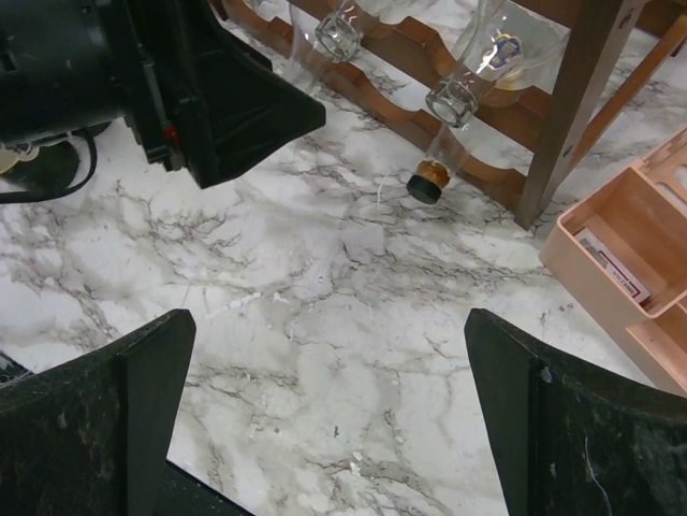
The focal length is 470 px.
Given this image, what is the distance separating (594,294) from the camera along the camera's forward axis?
33.2 centimetres

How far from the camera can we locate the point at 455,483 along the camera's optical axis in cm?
36.0

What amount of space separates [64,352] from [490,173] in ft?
1.48

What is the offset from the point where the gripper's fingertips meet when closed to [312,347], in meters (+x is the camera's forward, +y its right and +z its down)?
(0.266, -0.023, 0.060)

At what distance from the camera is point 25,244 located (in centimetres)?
52.8

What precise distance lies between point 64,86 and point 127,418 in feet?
0.48

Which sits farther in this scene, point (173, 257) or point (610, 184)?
point (173, 257)

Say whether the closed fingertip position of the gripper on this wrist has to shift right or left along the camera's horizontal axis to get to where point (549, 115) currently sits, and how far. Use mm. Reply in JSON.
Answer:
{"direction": "right", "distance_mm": 112}

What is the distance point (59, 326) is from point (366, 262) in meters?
0.33

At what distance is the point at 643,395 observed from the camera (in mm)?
79

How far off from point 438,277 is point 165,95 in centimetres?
27.1

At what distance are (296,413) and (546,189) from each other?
270 millimetres

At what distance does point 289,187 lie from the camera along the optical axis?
46.3cm

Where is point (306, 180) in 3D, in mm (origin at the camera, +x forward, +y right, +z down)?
(460, -36, -76)

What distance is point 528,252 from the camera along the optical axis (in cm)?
39.1

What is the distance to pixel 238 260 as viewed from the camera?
0.46m

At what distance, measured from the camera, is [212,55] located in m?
0.20

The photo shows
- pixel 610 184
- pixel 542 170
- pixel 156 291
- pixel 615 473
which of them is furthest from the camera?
pixel 156 291

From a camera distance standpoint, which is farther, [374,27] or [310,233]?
[310,233]

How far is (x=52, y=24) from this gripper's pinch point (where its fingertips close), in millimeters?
157

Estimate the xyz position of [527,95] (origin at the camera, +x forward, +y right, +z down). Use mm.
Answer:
(267, 106, -94)

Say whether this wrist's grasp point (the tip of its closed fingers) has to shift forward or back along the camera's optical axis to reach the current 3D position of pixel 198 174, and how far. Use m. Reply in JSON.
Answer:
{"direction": "forward", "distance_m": 0.076}

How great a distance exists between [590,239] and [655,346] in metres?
0.09

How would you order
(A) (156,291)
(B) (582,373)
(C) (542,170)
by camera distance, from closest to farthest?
(B) (582,373) < (C) (542,170) < (A) (156,291)

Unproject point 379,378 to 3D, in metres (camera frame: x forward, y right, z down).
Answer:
(0.394, 0.031, 0.103)

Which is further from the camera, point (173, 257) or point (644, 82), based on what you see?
point (173, 257)

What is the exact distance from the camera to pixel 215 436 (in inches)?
16.40
